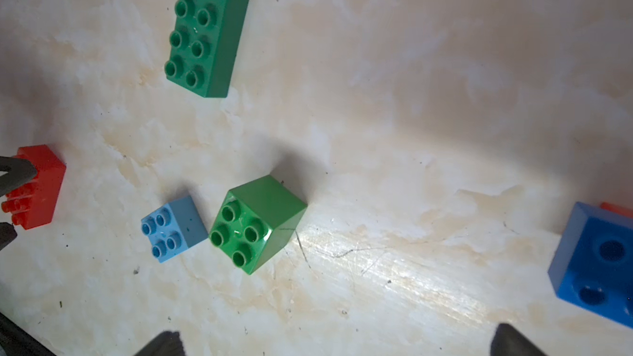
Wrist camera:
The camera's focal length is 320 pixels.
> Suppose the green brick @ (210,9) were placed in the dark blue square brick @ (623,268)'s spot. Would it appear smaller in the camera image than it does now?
No.
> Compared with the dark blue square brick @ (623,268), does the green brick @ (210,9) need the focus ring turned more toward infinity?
Yes.
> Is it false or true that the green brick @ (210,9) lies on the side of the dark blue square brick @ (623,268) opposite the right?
True.
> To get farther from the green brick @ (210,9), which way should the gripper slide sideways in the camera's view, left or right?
Right.
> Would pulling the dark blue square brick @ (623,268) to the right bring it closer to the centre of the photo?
No.
